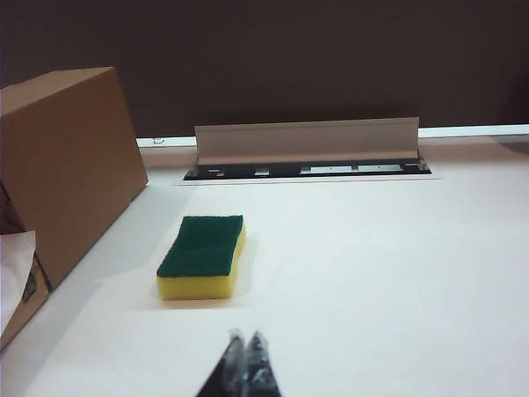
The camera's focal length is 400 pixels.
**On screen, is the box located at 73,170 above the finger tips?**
yes

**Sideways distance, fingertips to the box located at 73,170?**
227 millimeters left

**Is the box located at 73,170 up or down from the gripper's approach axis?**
down

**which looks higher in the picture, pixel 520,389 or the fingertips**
the fingertips

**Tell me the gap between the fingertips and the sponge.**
293 millimeters

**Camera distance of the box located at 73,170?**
433 millimeters

